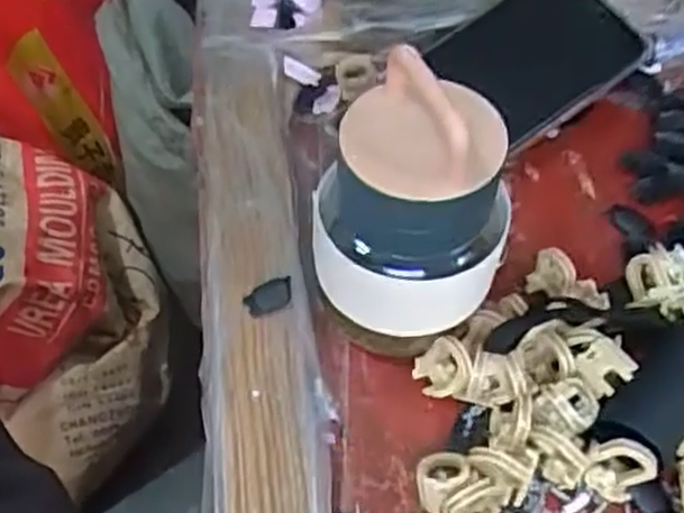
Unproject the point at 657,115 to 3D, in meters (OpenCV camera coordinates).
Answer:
(0.166, -0.075, 0.443)

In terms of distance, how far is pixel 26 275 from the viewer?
0.770 m

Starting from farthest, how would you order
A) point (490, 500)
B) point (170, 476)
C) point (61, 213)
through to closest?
1. point (170, 476)
2. point (61, 213)
3. point (490, 500)

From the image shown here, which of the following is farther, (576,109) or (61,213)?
(61,213)

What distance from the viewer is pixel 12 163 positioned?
0.826 m

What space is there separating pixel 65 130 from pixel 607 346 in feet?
2.536

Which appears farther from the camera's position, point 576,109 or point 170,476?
point 170,476

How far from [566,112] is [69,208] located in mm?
584

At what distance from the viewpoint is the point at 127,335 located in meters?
0.892

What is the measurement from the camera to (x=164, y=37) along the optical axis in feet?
2.246

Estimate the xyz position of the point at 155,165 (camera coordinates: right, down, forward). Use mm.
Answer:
(-189, -91, 782)

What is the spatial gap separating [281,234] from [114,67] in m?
0.463

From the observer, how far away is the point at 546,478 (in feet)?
1.076

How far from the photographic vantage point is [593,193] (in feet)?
1.372

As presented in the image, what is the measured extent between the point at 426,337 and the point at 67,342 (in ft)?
1.970

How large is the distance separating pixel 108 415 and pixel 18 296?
0.203m

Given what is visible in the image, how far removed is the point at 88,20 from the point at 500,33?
57.2 centimetres

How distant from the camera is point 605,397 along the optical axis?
1.086 ft

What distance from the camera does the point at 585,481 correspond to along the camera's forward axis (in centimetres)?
32.1

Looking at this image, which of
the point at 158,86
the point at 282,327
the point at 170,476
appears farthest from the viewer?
the point at 170,476

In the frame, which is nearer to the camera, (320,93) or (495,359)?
(495,359)

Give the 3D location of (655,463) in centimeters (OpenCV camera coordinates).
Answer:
(12.0, 8.1, 31.5)

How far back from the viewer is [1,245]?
2.514 feet
